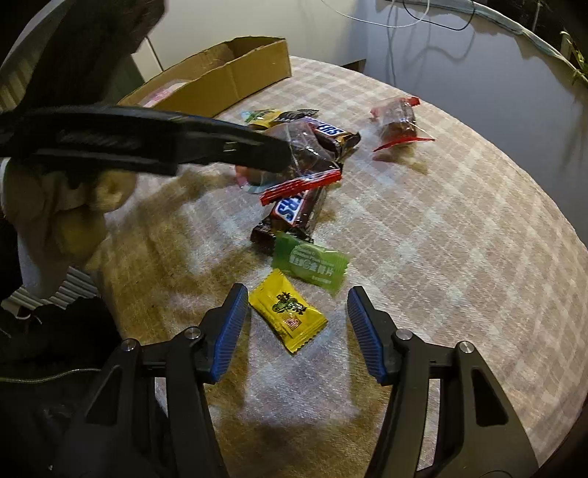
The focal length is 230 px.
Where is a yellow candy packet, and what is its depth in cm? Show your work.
Pixel: (287, 311)
Opposite edges: (270, 326), (301, 296)
Size in the image = √((301 − 270)² + (326 − 296)²) = 43 px
True size ≈ 2.5 cm
Distance from the camera = focal length × true size ÷ size in the image = 230 × 2.5 ÷ 43 = 13.4 cm
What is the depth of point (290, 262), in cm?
13.8
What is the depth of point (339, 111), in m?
0.222
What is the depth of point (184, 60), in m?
0.277
